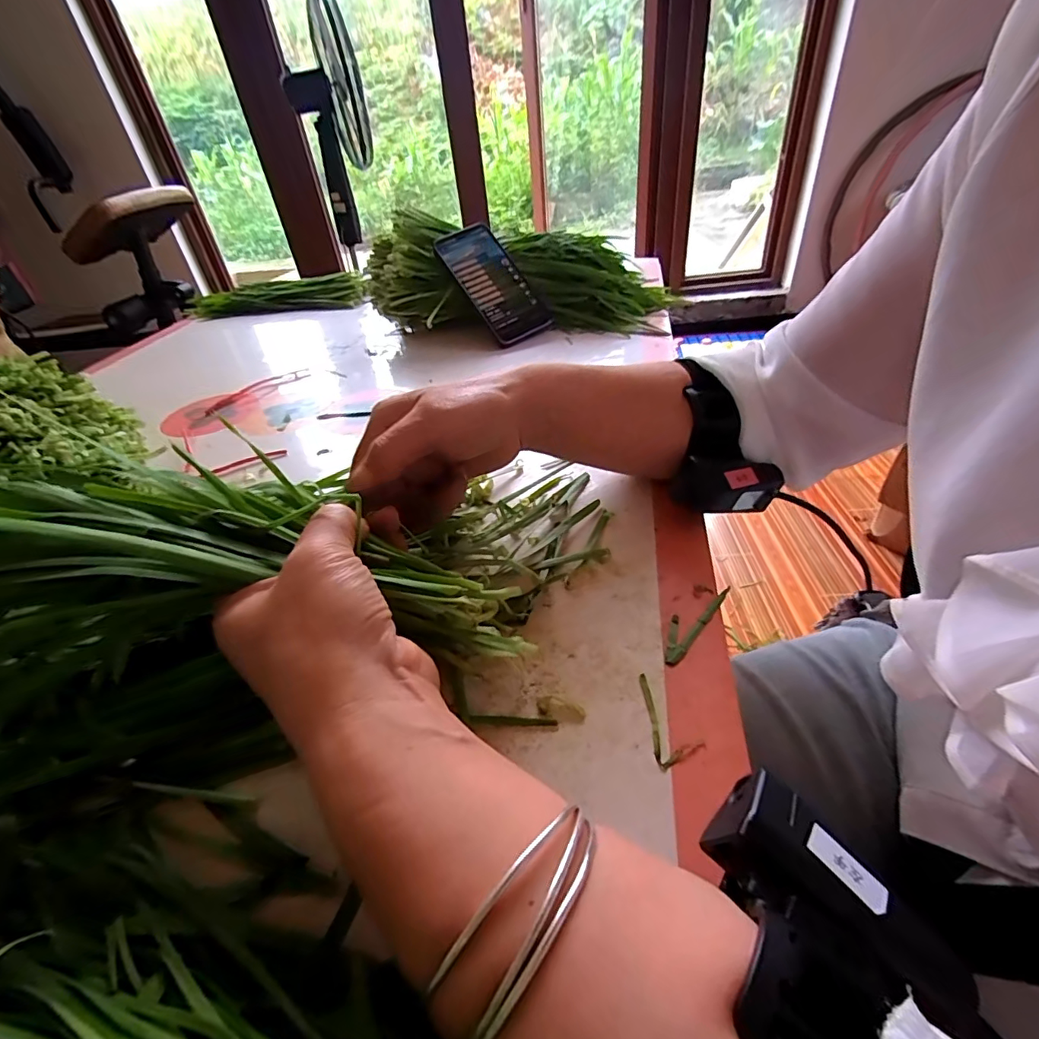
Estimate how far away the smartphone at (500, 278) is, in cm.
61.2
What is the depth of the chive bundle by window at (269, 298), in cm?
83.2
